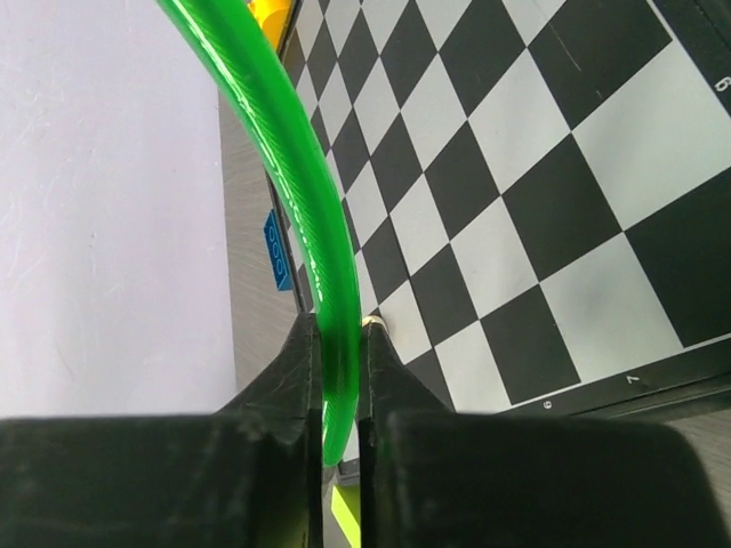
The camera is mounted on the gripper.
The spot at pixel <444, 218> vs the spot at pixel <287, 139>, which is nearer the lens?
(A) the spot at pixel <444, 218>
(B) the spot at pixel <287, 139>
B

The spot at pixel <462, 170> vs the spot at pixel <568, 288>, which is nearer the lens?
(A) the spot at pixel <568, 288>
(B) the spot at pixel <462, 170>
A

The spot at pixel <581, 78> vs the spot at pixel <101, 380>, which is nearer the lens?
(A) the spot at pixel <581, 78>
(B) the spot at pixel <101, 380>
A

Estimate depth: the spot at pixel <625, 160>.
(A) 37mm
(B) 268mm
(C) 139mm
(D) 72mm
C

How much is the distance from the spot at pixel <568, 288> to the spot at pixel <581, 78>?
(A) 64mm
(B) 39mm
A

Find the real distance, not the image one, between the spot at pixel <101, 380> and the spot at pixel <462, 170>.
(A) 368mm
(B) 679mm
B

